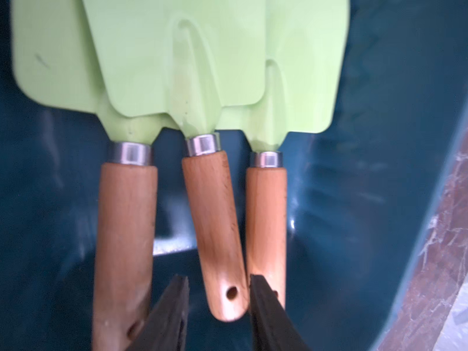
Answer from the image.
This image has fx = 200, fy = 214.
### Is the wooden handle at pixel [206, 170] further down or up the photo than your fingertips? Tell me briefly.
In the photo, the wooden handle at pixel [206, 170] appears further up.

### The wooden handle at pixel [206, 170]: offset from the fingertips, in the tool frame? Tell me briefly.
Go 0.5 cm left, 4.9 cm up and 1.8 cm forward.

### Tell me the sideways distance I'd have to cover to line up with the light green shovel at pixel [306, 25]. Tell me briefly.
It's 4.4 cm right.

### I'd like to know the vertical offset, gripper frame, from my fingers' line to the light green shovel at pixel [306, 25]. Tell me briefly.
It's 10.6 cm up.

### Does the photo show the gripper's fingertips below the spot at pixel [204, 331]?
No.

